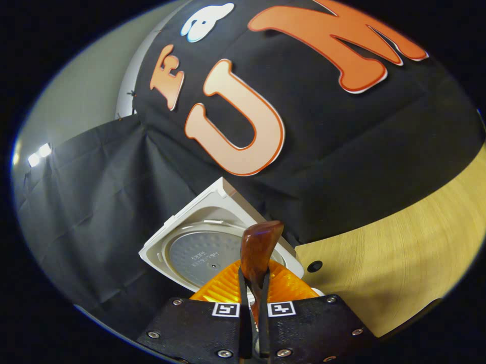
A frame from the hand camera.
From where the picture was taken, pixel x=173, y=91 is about 48.5 centimetres away.
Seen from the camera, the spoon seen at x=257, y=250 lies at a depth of 9.4 centimetres.
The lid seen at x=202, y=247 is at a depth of 21.6 centimetres.
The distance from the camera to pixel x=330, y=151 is 34.3 centimetres.
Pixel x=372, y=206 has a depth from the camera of 36.4 centimetres.
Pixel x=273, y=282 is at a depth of 8.8 centimetres.
